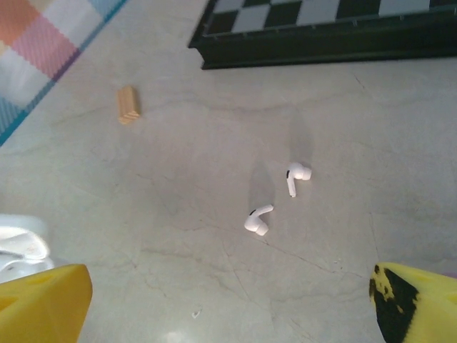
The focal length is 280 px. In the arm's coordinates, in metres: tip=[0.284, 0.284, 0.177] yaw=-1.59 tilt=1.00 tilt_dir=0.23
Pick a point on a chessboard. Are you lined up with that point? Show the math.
Chessboard: at (321, 29)
Where the gripper would land, going straight down: (301, 305)
Offset right in the image ≈ 0.061 m
Offset up in the image ≈ 0.252 m
Image right, in the arm's axes = (cos(yaw), sin(yaw)) = (cos(-1.59), sin(-1.59)) = (-0.019, -1.000)
Image up, in the arm's axes = (-sin(yaw), cos(yaw)) = (1.000, -0.019)
Move = offset right × image right + offset up × image up = 0.061 × (-0.019, -1.000) + 0.252 × (1.000, -0.019) = (0.251, -0.066) m
Target = tip + move = (0.284, 0.284) + (0.251, -0.066) = (0.535, 0.218) m
Length of the move = √(0.251² + (-0.066)²) = 0.260 m
Lined up (within 0.02 m)? 0.260 ≥ 0.02, so no
